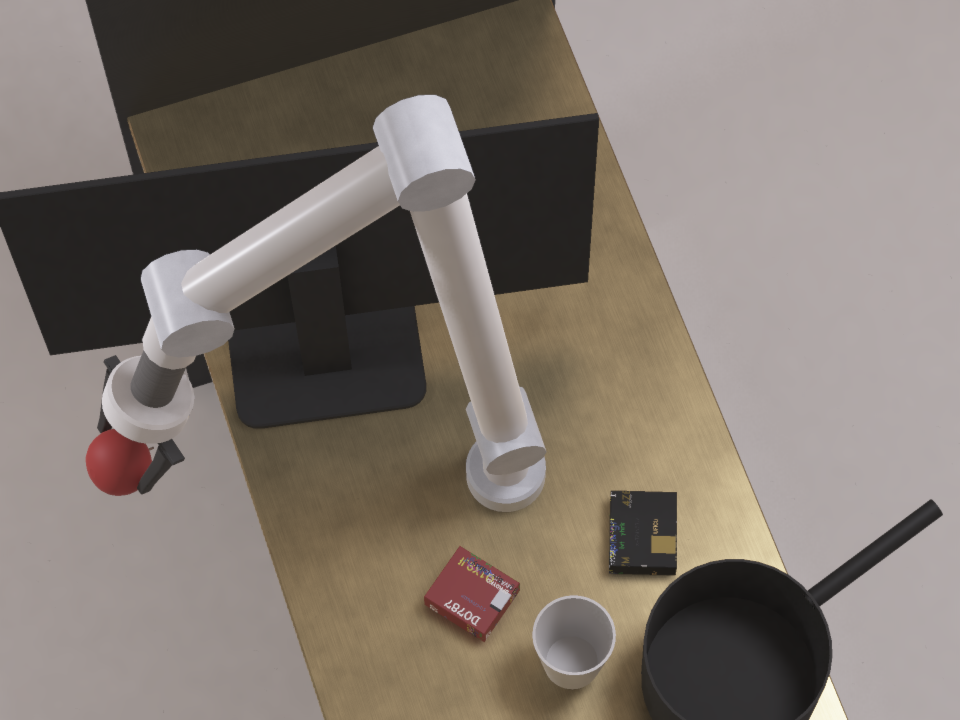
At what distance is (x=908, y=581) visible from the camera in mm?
3794

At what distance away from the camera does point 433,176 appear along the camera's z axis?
86.49 inches

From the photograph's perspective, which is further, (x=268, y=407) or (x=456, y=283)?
(x=268, y=407)

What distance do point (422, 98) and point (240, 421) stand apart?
2.873 feet

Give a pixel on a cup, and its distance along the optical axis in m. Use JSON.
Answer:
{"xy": [573, 640], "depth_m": 2.901}

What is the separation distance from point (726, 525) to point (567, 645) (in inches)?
9.06

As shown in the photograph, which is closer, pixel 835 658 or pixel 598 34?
pixel 835 658

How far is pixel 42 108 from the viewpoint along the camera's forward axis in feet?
13.525

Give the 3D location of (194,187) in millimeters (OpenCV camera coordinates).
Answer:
(-286, -173, 2631)

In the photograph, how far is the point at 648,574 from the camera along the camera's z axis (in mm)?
2934

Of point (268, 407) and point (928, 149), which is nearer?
point (268, 407)

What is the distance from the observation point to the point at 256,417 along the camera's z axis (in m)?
3.005

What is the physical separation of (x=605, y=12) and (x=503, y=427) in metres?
1.549

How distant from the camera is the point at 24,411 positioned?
391.3 cm

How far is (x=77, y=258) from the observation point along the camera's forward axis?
2.734 metres

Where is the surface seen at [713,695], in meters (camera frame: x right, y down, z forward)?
(0.255, 0.367, 2.874)

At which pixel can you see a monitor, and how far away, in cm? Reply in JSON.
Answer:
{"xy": [360, 278], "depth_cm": 287.5}

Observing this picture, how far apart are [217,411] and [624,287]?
101.5 cm

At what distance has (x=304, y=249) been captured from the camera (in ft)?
7.537
